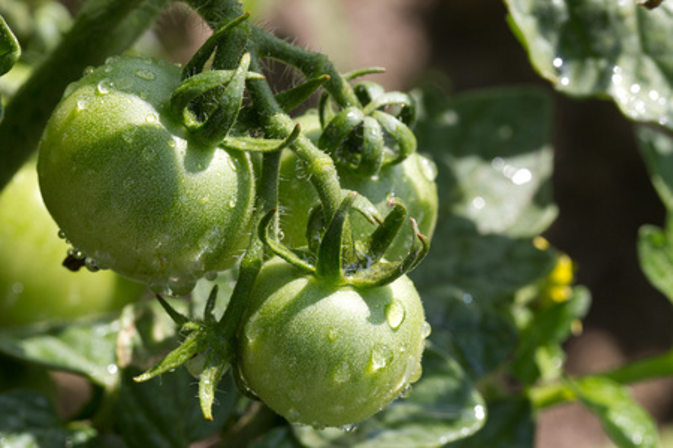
is the small green tomato at (329, 345) thinner than 17 mm across
(a) Yes
(b) No
=> b
Measure longest side of the green tomato at (142, 179).
(a) 14 mm
(b) 44 mm
(c) 24 mm
(d) 8 mm
=> b
Before I go further, how long is the tomato calyx at (349, 253)?
(a) 31 mm
(b) 15 mm
=> a
Find the distance between the tomato calyx at (349, 253) and the camera.
(a) 558 mm
(b) 262 mm
=> b
